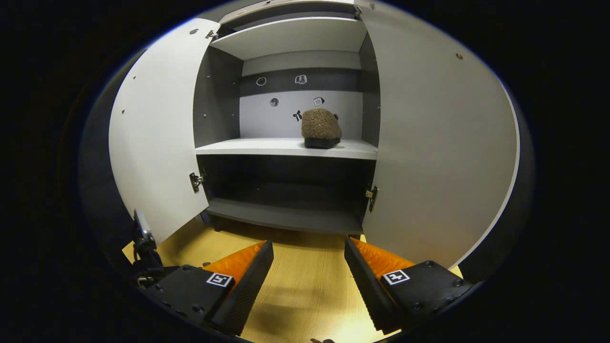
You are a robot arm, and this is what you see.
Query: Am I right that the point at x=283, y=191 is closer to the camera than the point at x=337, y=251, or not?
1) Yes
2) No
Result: 2
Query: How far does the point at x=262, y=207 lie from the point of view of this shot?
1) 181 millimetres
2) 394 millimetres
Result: 2
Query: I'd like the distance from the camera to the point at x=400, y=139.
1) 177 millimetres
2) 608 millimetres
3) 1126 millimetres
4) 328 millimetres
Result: 1
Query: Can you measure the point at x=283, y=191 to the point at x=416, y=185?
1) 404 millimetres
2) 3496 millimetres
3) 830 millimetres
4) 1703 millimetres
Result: 1
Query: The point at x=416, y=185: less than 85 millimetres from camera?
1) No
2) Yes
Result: 1
